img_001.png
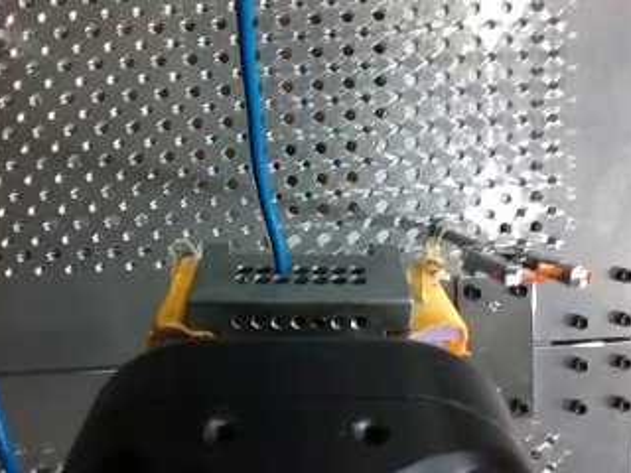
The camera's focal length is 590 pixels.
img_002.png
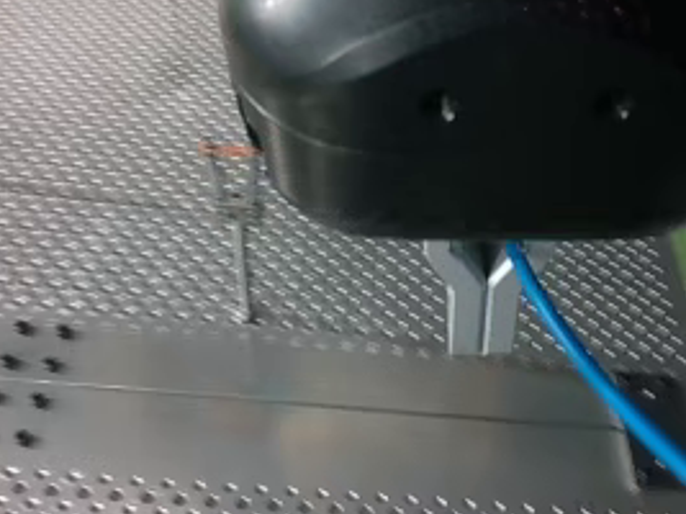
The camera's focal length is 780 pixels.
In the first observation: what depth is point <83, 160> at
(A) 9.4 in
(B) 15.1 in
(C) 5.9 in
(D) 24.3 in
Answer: B
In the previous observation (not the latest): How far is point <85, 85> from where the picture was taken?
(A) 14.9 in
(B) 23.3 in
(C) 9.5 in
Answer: A
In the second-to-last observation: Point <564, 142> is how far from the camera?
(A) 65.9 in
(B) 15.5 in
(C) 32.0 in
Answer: B
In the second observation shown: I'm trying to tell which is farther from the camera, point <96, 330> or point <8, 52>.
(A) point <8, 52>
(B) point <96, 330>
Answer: A
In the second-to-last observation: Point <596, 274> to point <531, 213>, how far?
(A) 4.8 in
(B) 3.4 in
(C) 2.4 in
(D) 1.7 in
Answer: C
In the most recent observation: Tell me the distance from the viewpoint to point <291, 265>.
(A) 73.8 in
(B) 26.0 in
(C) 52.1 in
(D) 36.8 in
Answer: B
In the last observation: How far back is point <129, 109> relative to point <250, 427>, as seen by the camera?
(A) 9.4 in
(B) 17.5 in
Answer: A
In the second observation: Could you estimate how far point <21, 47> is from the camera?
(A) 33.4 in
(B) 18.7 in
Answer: A
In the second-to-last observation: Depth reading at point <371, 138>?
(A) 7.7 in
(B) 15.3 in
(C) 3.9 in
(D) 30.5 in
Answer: B
